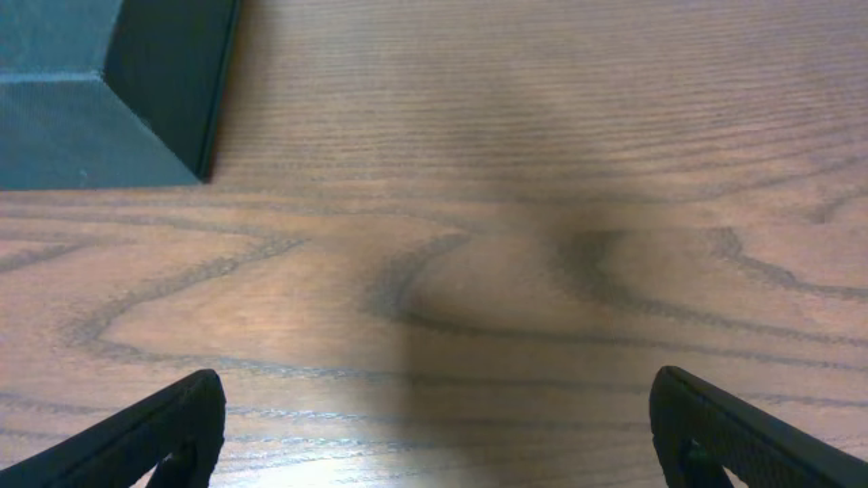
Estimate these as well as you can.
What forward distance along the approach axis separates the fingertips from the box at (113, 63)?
about 4 in
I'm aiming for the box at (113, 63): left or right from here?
left
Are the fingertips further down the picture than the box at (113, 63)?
yes
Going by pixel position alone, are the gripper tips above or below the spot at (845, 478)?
above
